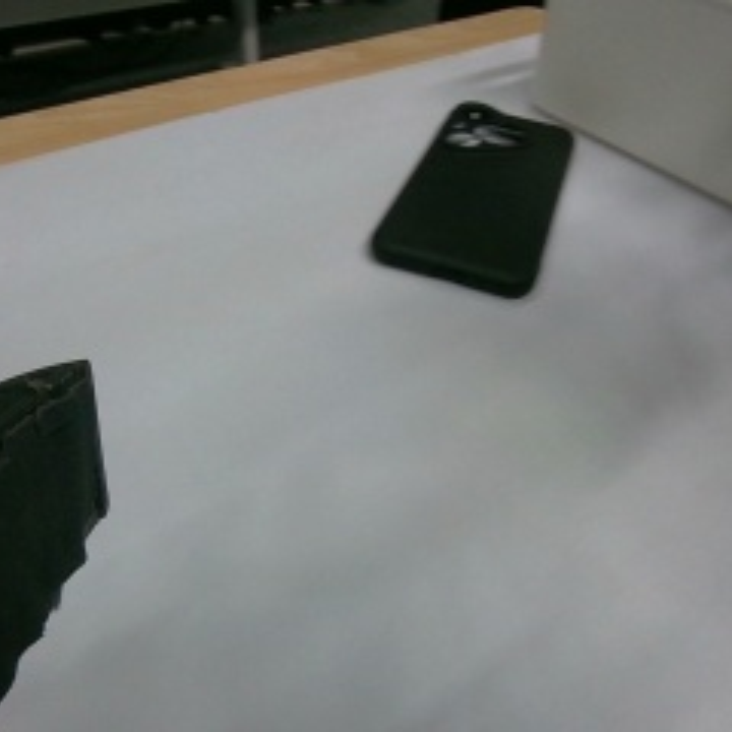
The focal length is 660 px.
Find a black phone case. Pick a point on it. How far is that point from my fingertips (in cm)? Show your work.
Where the fingertips would meet: at (426, 405), depth ≈ 11.2 cm
Black phone case: at (474, 196), depth ≈ 32.6 cm
Ahead = object depth − fingertip depth = 32.6 − 11.2 = 21.4 cm
Right of the fingertips ≈ 4.4 cm
Down from the fingertips ≈ -9.0 cm
Distance = √(ahead² + right² + down²) = √(21.4² + 4.4² + (-9.0)²) = 23.6 cm
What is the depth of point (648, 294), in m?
0.298
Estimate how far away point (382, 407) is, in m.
0.240
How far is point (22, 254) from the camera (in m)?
0.286
